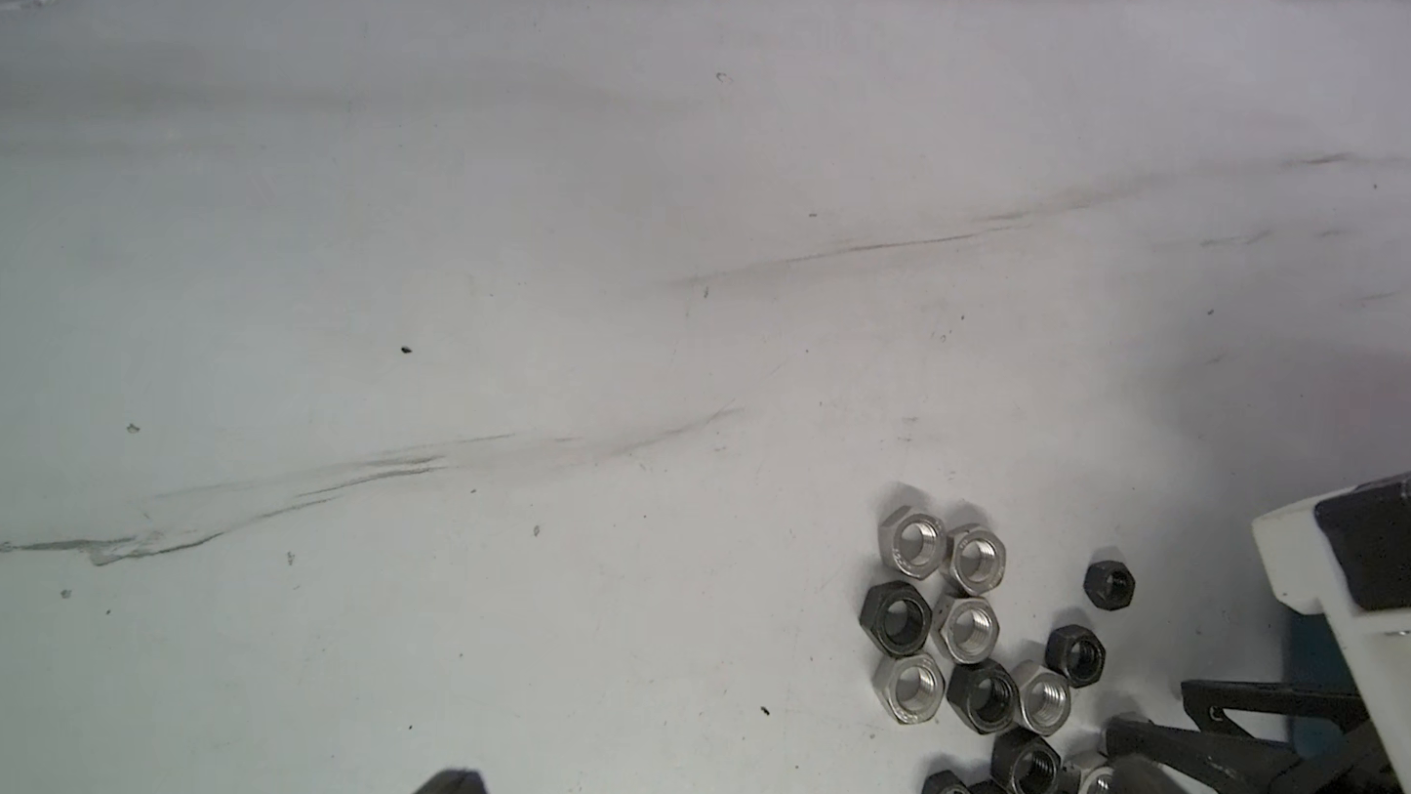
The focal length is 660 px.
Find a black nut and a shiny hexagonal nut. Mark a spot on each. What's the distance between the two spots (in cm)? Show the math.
Black nut: pixel (898, 614), depth ~ 25.5 cm
Shiny hexagonal nut: pixel (911, 536), depth ~ 26.0 cm
Offset in the image plane ~ 2.8 cm
Depth offset = 26.0 - 25.5 = 0.5 cm
Straight-line distance = sqrt(offset in the image plane**2 + depth offset**2) = sqrt(2.8**2 + 0.5**2) = 2.8 cm
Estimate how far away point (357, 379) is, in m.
0.209
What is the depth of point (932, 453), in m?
0.265
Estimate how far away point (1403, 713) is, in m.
0.186
